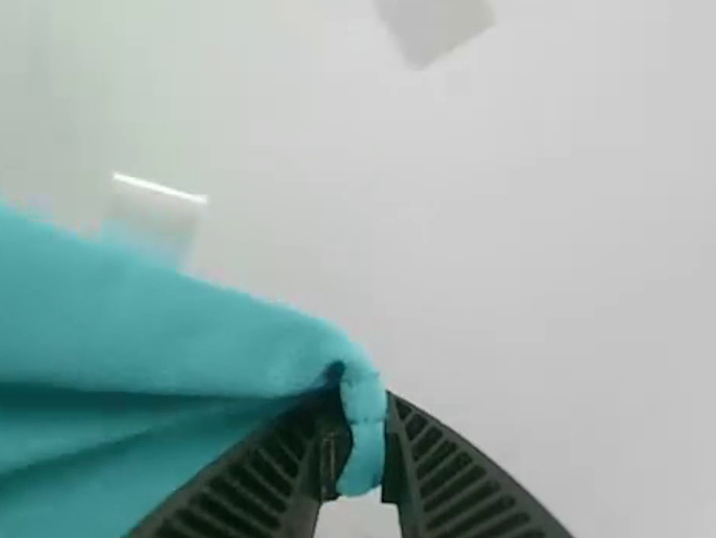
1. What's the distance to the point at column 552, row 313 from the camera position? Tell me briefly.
Close to 19.1in.
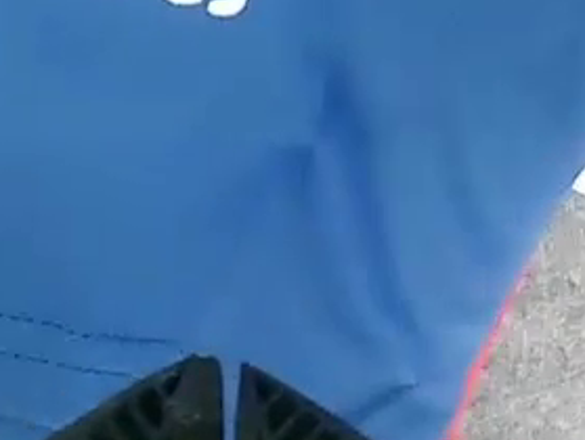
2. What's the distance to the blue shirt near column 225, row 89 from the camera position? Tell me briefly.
Close to 6.4in.
